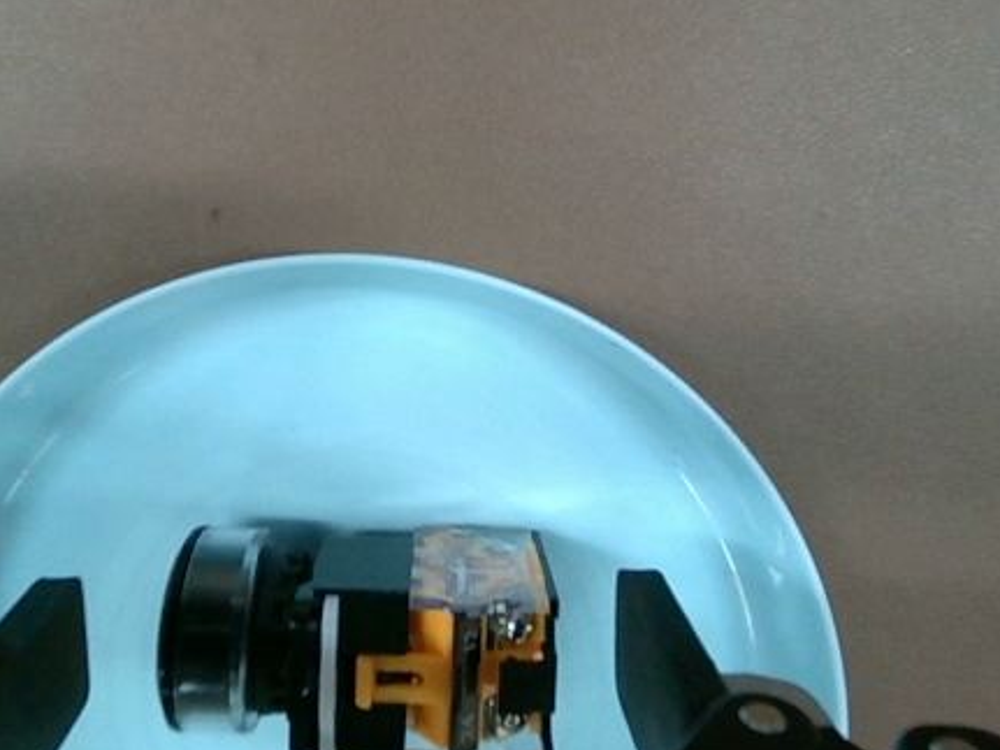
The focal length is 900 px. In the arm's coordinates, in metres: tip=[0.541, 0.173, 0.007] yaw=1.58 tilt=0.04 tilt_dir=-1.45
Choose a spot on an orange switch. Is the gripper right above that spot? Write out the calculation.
Orange switch: pixel (418, 646)
Going straight down, the gripper lands at: (356, 591)
Offset right in the image ~ 0.012 m
Offset up in the image ~ -0.002 m
Image right, in the arm's axes = (cos(yaw), sin(yaw)) = (cos(1.58), sin(1.58)) = (-0.009, 1.000)
Image up, in the arm's axes = (-sin(yaw), cos(yaw)) = (-1.000, -0.009)
Move = offset right * image right + offset up * image up = 0.012 * (-0.009, 1.000) + (-0.002) * (-1.000, -0.009) = (0.002, 0.012) m
Target = tip + move = (0.541, 0.173) + (0.002, 0.012) = (0.543, 0.185) m
Length of the move = sqrt(0.002**2 + 0.012**2) = 0.012 m
Lined up (within 0.02 m)? 0.012 < 0.02, so yes
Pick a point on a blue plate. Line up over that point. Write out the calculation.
Blue plate: pixel (363, 384)
Going straight down, the gripper lands at: (356, 591)
Offset right in the image ~ 0.000 m
Offset up in the image ~ 0.035 m
Image right, in the arm's axes = (cos(yaw), sin(yaw)) = (cos(1.58), sin(1.58)) = (-0.009, 1.000)
Image up, in the arm's axes = (-sin(yaw), cos(yaw)) = (-1.000, -0.009)
Move = offset right * image right + offset up * image up = 0.000 * (-0.009, 1.000) + 0.035 * (-1.000, -0.009) = (-0.035, 0.000) m
Target = tip + move = (0.541, 0.173) + (-0.035, 0.000) = (0.506, 0.173) m
Length of the move = sqrt((-0.035)**2 + 0.000**2) = 0.035 m
Lined up before the move (within 0.02 m)? 0.035 >= 0.02, so no
